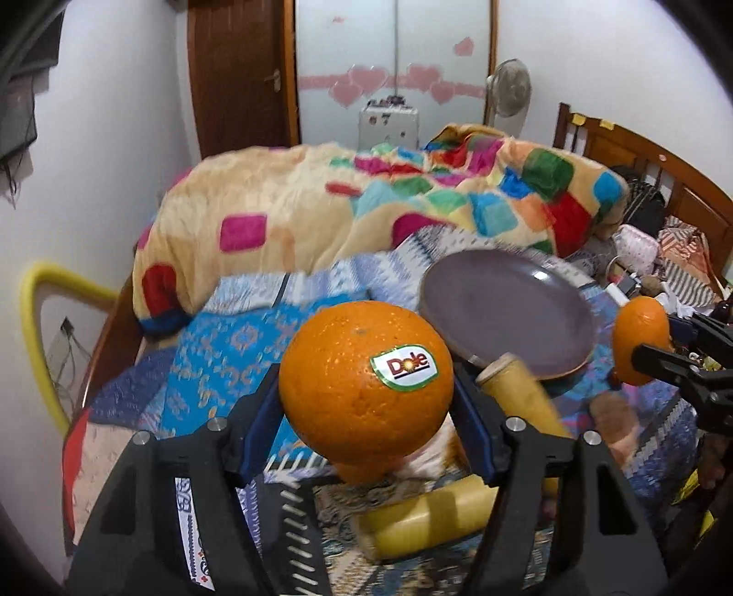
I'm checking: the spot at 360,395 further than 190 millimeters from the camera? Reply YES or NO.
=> NO
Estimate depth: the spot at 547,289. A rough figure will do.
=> 286 millimeters
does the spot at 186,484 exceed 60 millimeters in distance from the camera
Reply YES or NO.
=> YES
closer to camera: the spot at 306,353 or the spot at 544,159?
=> the spot at 306,353
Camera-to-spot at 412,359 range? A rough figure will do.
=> 84 millimeters
